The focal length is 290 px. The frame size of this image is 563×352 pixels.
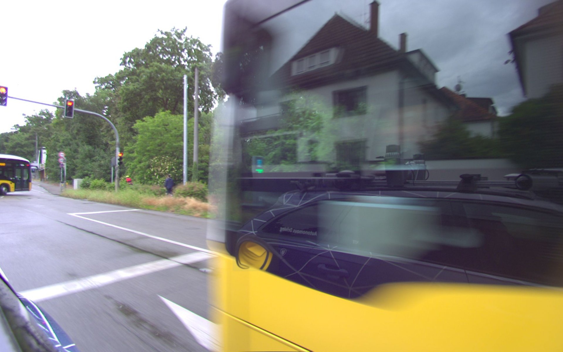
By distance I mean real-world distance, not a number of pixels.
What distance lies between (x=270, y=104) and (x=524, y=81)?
3.25ft

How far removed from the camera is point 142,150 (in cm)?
2952

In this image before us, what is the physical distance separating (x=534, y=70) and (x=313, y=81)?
0.78 metres

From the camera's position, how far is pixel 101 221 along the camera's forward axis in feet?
34.4

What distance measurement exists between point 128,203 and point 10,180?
16.6 m

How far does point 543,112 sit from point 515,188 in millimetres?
2128

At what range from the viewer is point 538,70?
1.08 meters

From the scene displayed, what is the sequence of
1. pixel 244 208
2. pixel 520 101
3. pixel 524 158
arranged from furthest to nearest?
pixel 244 208 → pixel 524 158 → pixel 520 101

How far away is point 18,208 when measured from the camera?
1475 centimetres

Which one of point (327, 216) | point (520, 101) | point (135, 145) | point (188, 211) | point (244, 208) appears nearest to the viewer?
point (520, 101)

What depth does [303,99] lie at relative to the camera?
1.27 metres

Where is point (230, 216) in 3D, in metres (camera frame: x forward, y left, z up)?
(10.85, 1.73, -1.50)

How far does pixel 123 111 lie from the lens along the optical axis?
1383 inches

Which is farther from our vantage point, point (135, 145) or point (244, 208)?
point (135, 145)

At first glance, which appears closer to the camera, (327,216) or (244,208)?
(327,216)

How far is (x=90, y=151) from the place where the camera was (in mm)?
40704

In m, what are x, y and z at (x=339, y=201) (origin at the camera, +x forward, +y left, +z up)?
(9.38, -2.01, -0.84)

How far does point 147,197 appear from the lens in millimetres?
15485

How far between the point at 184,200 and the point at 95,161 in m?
33.5

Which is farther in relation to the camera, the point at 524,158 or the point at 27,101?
the point at 27,101

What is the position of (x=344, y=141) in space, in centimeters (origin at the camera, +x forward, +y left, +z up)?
(1378, -316, 153)

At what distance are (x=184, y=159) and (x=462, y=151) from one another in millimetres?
28212

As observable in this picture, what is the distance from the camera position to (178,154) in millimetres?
29874
